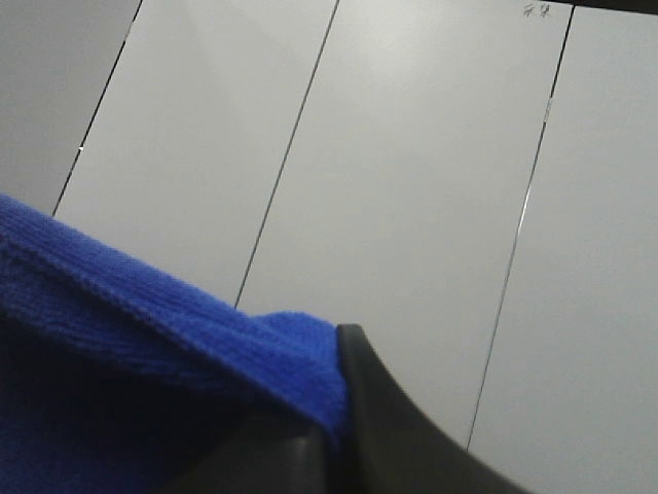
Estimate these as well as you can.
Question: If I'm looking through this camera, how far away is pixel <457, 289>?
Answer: 29.8 inches

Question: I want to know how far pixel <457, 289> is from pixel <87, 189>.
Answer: 25.2 inches

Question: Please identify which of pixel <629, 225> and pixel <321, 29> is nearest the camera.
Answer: pixel <629, 225>

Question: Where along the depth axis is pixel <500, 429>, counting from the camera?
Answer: 27.7 inches

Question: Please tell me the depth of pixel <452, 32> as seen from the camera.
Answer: 34.4 inches

